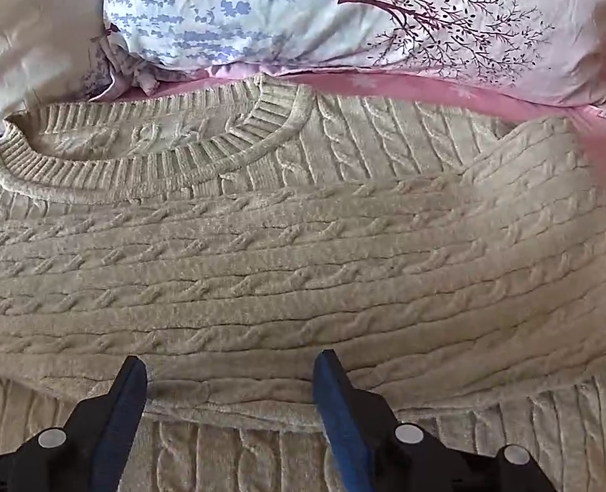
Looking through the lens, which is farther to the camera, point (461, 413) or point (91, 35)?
point (91, 35)

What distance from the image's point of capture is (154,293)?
146mm

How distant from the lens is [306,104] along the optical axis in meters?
0.210

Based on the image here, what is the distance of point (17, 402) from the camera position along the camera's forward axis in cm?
11.7

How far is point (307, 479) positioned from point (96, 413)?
0.072 meters

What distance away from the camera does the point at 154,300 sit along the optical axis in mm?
144

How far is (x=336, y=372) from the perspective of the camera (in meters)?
0.105

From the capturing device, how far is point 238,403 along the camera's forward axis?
0.376 ft

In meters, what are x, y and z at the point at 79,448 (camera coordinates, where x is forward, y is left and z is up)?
(0.064, 0.047, -0.044)

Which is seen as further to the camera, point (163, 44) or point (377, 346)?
point (163, 44)

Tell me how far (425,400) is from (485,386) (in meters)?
0.022

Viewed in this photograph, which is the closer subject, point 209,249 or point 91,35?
point 209,249

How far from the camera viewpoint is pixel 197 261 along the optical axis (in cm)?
15.7

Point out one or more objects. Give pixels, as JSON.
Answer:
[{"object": "beige cable-knit sweater", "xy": [231, 259]}]

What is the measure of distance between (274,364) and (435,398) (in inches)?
2.18

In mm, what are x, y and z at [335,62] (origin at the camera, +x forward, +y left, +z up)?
(222, -24, 115)

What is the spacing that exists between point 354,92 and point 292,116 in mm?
43

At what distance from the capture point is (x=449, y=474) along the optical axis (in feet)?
0.212
